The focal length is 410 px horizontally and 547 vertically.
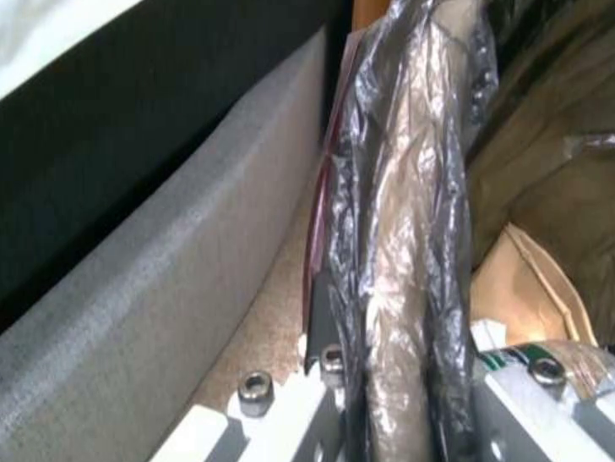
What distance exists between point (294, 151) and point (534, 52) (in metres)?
0.42

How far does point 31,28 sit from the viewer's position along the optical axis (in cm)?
20.2

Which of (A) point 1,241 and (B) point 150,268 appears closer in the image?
(A) point 1,241

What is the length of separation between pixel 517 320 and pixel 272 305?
0.35m

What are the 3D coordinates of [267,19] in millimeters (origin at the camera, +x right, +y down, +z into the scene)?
(-42, -171, 453)

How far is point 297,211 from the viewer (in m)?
0.64

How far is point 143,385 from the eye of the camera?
373 mm

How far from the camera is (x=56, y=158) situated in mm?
277

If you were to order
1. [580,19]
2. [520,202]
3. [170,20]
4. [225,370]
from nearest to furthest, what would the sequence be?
[580,19], [520,202], [170,20], [225,370]

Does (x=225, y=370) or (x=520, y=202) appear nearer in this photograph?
(x=520, y=202)

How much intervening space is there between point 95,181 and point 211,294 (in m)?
0.15

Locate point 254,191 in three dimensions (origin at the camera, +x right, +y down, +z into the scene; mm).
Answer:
(-58, -33, 470)

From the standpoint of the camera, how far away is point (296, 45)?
541 mm

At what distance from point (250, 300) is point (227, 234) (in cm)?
12.1

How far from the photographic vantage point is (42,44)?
210 mm

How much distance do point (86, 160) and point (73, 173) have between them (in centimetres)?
1.1

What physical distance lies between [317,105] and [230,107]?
8.31 inches

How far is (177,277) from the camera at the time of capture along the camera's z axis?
37.0cm

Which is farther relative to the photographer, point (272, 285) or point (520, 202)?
point (272, 285)

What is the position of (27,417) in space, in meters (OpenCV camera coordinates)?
(-0.185, 0.093, 0.281)

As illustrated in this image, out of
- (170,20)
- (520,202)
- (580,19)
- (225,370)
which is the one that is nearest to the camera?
(580,19)

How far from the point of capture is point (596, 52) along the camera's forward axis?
0.605 feet

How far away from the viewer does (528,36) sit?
164 millimetres
